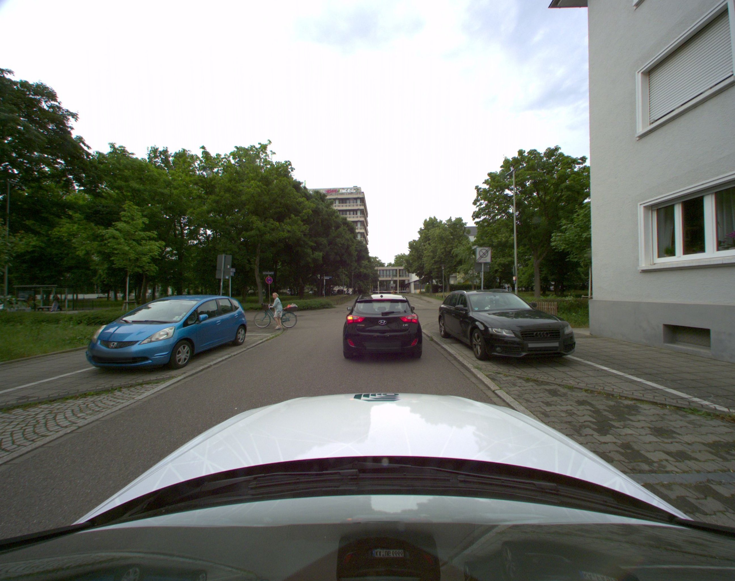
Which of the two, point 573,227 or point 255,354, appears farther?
point 573,227

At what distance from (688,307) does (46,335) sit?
49.3ft

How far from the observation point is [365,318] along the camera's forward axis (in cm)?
585

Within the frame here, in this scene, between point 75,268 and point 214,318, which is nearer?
point 214,318

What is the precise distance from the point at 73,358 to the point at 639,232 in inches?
538

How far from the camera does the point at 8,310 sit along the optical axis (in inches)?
263

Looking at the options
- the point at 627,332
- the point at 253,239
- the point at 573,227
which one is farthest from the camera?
the point at 253,239

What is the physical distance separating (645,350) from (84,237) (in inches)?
1621

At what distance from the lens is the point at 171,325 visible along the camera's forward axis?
5.77 meters

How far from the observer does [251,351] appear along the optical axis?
24.9 ft

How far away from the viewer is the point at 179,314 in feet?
24.6

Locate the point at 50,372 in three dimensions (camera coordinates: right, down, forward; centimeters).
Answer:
(-627, 161, 535)

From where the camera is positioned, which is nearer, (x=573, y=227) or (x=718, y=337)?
(x=718, y=337)

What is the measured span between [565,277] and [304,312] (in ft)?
92.0

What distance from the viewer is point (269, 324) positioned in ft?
40.6

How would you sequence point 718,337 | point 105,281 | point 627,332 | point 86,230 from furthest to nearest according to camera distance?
point 105,281
point 86,230
point 627,332
point 718,337

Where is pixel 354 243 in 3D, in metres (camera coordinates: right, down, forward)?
(-2.08, -5.16, 31.47)

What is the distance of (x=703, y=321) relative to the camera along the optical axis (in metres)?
5.22

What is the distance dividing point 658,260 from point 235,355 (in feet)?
34.2

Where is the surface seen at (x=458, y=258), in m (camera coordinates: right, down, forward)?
(10.81, -3.74, 34.78)

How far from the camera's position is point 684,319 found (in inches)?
218

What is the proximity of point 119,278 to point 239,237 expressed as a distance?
759 inches

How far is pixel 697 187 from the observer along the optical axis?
17.5 ft
